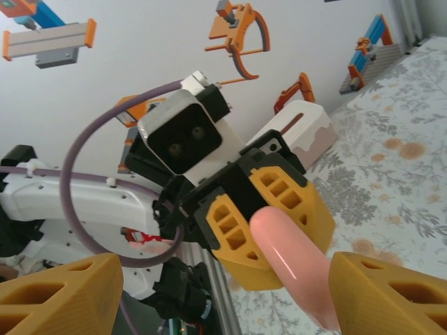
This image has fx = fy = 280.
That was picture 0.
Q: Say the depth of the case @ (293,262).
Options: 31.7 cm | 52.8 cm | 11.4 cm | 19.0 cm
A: 11.4 cm
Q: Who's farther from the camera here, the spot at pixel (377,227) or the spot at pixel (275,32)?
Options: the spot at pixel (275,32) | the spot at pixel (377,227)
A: the spot at pixel (275,32)
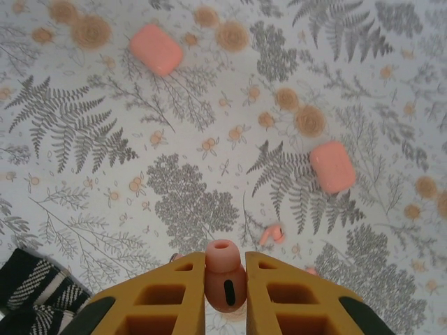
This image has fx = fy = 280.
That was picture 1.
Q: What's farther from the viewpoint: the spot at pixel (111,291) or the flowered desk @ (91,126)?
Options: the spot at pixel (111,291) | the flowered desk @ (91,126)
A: the flowered desk @ (91,126)
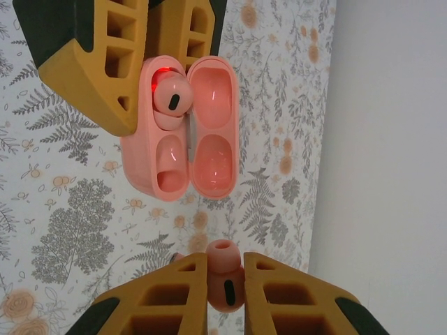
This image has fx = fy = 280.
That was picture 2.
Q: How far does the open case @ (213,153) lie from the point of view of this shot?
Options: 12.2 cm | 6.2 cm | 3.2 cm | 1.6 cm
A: 12.2 cm
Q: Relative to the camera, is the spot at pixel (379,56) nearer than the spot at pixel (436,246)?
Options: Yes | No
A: No
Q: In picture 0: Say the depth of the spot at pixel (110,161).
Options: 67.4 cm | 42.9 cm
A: 67.4 cm
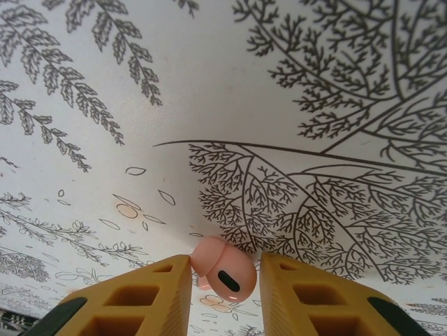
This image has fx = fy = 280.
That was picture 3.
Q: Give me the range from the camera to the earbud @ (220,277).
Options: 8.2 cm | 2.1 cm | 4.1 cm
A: 8.2 cm
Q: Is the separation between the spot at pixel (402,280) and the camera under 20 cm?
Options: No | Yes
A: Yes
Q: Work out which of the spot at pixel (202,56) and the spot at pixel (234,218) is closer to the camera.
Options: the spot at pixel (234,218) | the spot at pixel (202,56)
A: the spot at pixel (202,56)
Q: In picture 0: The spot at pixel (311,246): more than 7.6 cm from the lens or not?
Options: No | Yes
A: Yes
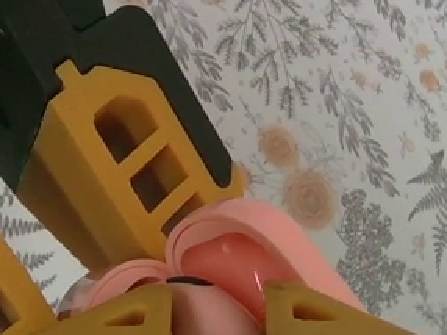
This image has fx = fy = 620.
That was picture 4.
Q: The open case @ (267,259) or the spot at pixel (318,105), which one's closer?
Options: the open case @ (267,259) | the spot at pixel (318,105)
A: the open case @ (267,259)
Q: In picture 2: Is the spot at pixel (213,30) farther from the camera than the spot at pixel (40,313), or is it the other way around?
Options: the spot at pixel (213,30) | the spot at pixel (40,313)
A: the spot at pixel (40,313)
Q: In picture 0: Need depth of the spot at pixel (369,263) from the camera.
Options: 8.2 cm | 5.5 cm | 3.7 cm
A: 8.2 cm
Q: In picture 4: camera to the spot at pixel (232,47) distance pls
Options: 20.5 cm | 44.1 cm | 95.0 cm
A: 44.1 cm
